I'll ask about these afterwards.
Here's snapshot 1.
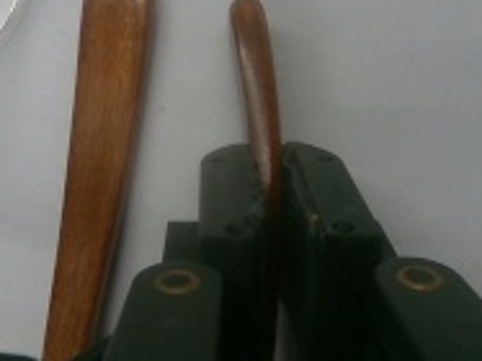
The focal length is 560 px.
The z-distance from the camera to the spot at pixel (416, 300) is 2.6 inches.
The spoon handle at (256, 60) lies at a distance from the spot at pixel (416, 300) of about 2.2 inches.
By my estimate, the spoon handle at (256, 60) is 4.1 inches from the camera.
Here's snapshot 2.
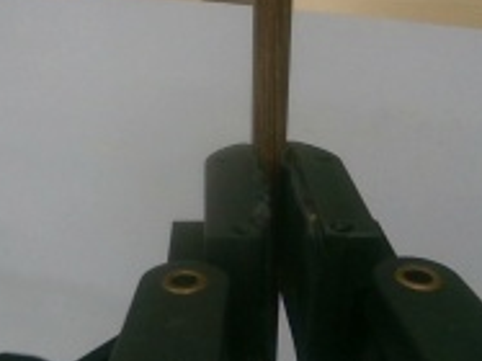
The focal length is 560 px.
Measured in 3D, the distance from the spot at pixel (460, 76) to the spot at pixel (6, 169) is 10.0 inches.
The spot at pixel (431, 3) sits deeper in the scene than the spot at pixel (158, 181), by 3.3 inches.
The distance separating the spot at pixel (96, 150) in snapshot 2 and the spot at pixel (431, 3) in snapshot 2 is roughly 9.5 inches.
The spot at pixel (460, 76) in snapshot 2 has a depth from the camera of 12.4 inches.
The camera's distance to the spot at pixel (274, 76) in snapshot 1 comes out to 4.5 inches.
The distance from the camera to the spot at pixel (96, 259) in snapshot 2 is 10.6 inches.
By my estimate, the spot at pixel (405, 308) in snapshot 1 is 2.5 inches from the camera.
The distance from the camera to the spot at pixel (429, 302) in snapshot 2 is 2.7 inches.
